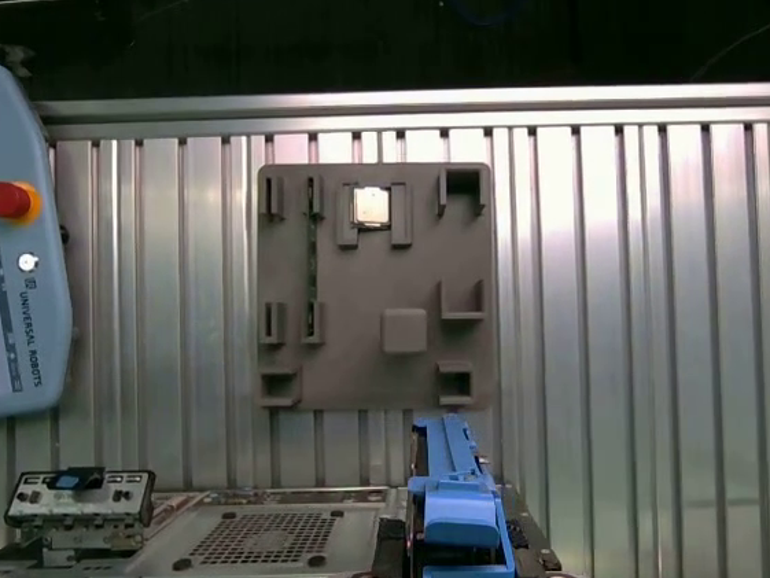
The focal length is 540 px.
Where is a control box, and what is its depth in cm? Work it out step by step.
Location: (24, 280)
Opposite edges: (26, 99), (26, 412)
Apparent size = 412 - 99 = 313 px
Physical size: about 26.3 cm
Distance = focal length * physical size / apparent size = 540 * 26.3 / 313 = 45.4 cm
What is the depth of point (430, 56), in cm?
131.0
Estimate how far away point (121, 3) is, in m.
1.305
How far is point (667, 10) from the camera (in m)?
1.327
